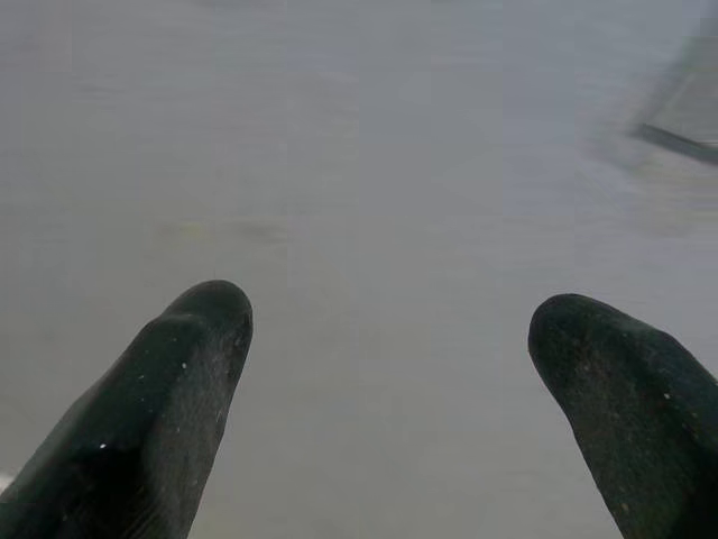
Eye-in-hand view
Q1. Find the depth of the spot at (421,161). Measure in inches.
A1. 9.8

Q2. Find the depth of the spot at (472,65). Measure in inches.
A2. 8.8

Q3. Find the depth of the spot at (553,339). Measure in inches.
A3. 3.6

